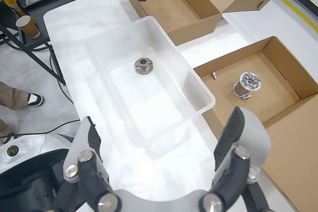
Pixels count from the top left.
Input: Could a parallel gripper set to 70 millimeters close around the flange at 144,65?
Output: yes
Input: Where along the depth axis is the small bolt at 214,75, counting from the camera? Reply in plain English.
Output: About 420 millimeters.
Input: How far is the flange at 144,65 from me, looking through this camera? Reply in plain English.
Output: Close to 404 millimeters.
